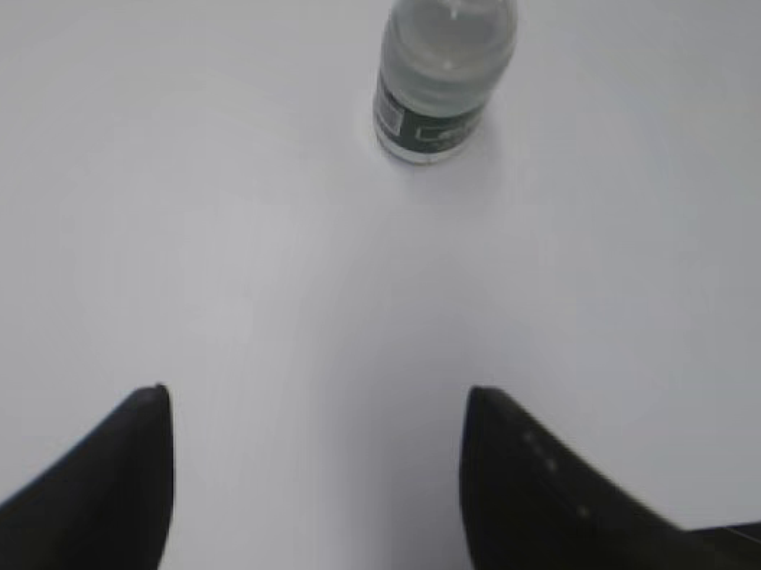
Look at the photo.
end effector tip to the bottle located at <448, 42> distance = 22.0 cm
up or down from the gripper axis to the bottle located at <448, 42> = up
